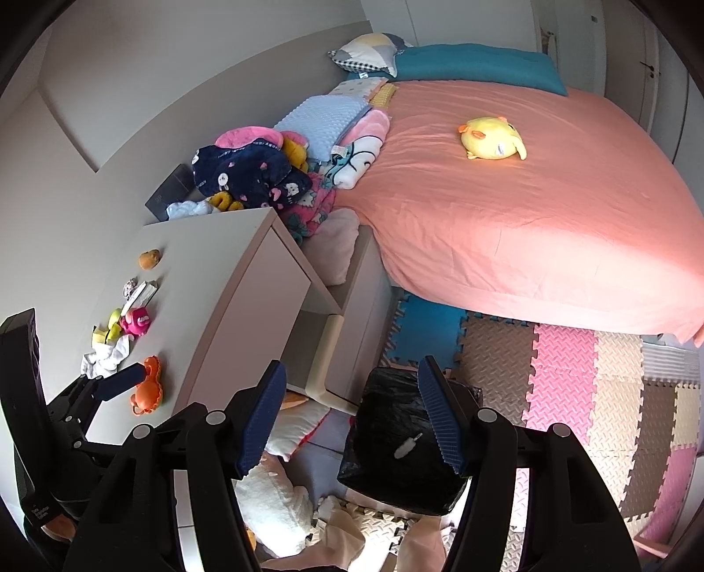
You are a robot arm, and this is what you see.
> From where the camera sits, does the surface at <392, 193> lie nearer than the surface at <444, 392>?
No
> From where this photo was taken, how far away is the surface at <375, 141> (centimeters)? A rough figure will do.
80 centimetres
> What depth would a depth sensor at the camera report for the surface at <406, 116> (centimeters)? A rough figure will do.
95 centimetres
> What's the range from the camera to the surface at <317, 309> (centimeters)? A rough figure will do.
61 centimetres
> From where this photo was taken, how far away is the surface at <320, 298> (centimeters)? A rough figure will do.
55 centimetres
> How far does the camera sit from the surface at <339, 228> (centimeters)? A rough figure will do.
69 centimetres
